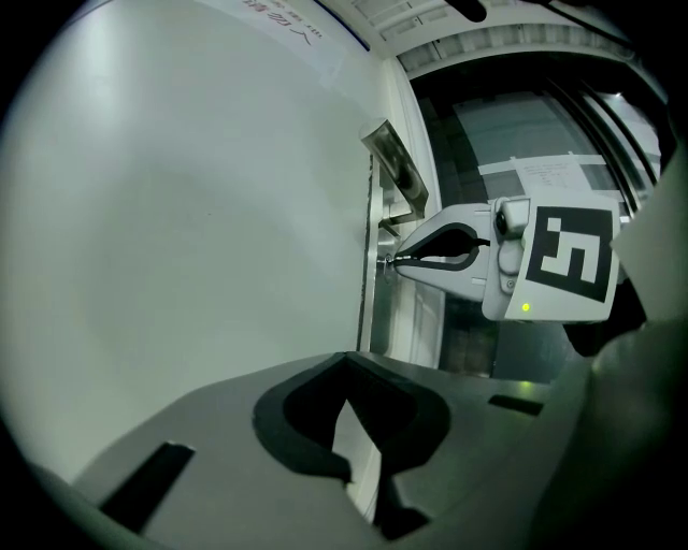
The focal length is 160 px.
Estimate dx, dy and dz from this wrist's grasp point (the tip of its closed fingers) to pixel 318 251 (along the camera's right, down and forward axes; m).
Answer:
(-0.031, -0.072, 0.027)

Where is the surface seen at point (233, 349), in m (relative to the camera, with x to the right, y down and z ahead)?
(-0.068, 0.047, 0.082)

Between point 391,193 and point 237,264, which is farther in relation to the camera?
point 391,193

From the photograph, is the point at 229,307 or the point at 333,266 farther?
the point at 333,266

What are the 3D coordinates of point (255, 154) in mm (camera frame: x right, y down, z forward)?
(-65, -87, 93)

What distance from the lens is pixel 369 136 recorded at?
0.095 meters

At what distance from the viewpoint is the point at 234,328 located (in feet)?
0.278

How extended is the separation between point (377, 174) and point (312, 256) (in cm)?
15.5

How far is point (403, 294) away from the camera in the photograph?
225mm

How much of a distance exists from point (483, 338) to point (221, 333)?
65.9cm

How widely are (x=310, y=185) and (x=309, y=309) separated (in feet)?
0.351

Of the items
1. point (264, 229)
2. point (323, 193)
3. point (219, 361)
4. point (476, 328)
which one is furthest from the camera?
point (476, 328)

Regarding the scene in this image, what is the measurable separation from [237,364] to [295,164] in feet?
0.509

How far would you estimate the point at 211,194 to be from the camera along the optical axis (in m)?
0.074

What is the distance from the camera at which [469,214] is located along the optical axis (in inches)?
5.07

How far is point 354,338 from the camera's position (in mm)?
167

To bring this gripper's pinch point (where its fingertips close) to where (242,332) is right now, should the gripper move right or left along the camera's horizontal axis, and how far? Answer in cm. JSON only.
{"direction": "left", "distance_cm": 7.2}

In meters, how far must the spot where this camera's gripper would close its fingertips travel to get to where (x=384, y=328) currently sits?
0.095

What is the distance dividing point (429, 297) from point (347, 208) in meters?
0.194

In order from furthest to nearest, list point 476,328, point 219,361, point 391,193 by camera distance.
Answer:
point 476,328 > point 391,193 > point 219,361

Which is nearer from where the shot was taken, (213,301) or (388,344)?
(213,301)

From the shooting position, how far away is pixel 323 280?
139mm

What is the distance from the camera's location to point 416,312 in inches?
8.93

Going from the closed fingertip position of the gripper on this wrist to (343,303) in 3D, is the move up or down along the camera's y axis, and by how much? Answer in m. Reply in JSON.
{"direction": "up", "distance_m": 0.024}

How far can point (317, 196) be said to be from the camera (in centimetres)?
13.7

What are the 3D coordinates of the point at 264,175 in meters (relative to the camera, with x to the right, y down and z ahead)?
(-0.058, -0.071, 0.100)

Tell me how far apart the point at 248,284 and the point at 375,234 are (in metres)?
0.144
